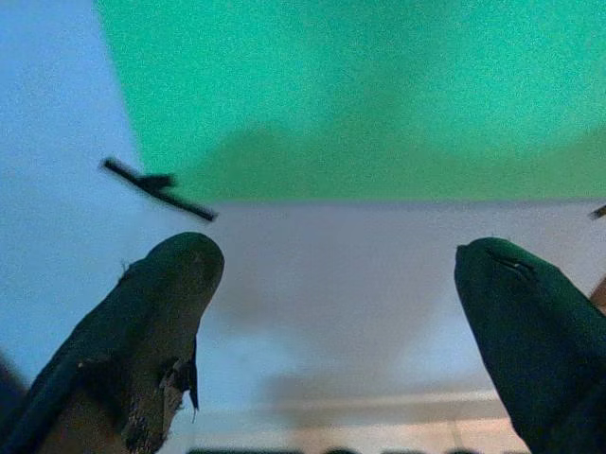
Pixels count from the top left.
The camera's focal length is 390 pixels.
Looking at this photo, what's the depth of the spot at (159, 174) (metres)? It's roughly 0.378 metres from the lens.
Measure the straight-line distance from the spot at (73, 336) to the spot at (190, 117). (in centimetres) Close to 30.4 centimetres.
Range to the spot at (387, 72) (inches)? I'd say 12.6 inches.
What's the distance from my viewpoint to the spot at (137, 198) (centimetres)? Roughly 39.9 centimetres.
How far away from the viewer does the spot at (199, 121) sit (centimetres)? I'd estimate 34.3 centimetres.
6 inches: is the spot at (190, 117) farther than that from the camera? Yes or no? yes
